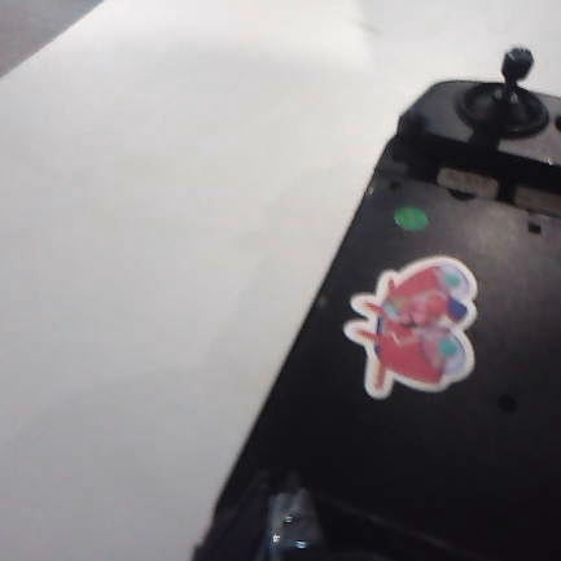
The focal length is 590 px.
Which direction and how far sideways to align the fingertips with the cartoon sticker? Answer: right: 32 mm
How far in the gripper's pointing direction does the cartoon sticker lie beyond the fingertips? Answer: about 69 mm
